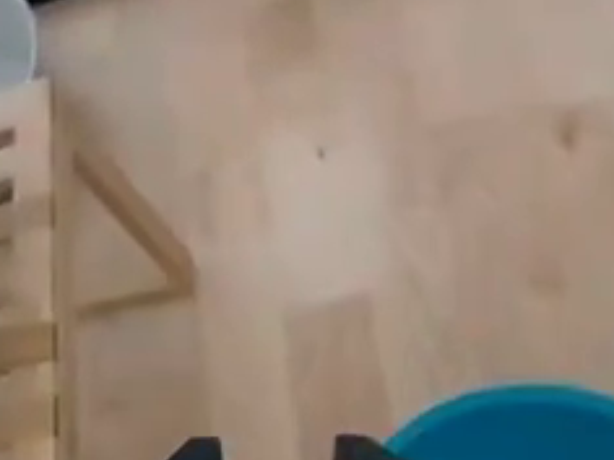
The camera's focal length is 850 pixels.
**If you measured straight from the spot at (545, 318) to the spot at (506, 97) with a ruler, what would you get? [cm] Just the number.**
13.1

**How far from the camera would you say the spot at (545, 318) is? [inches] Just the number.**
16.4

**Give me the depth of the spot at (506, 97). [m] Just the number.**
0.483

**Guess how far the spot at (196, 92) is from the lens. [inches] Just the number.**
21.3

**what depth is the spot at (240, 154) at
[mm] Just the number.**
510

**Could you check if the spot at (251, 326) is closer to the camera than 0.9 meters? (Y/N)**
Y

